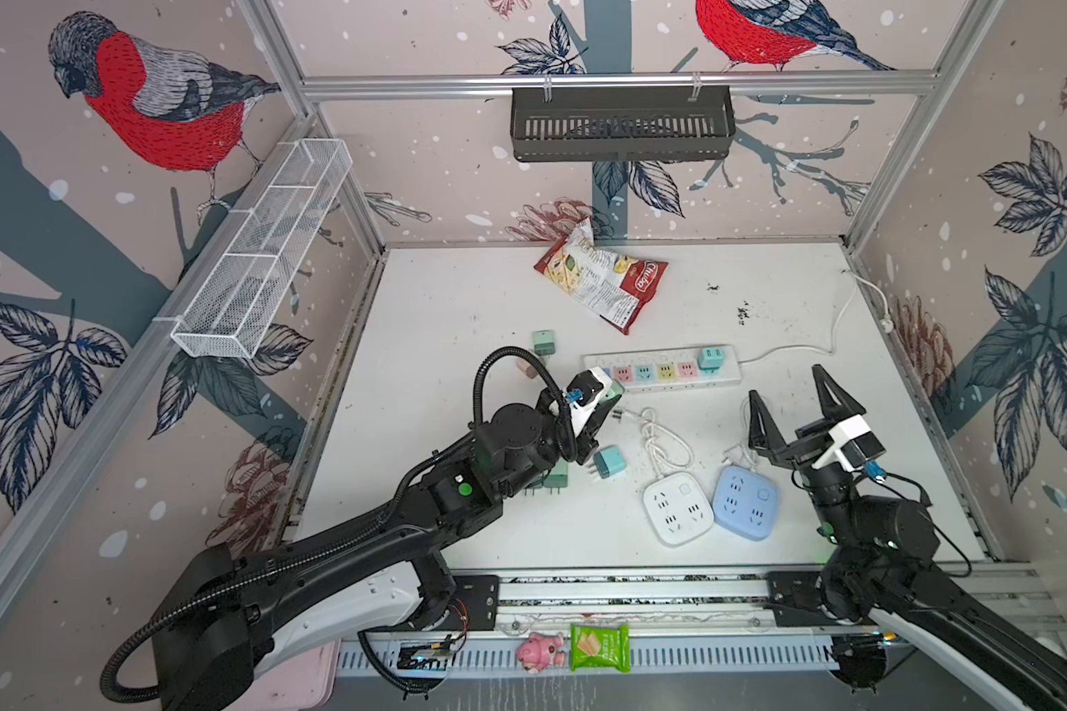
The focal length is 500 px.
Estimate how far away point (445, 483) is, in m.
0.571
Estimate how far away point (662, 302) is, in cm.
111.3
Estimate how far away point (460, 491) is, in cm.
56.8
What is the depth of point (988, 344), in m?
0.829
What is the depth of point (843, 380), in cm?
99.6
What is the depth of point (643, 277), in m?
1.074
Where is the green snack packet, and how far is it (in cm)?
(593, 645), 70.0 cm
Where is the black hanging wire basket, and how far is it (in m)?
(693, 123), 0.953 m
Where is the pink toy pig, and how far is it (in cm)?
(540, 650), 69.1 cm
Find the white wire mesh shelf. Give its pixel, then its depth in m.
(264, 238), 0.815 m
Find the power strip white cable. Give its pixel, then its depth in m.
(887, 324), 1.113 m
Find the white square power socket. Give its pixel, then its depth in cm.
(678, 508), 81.1 cm
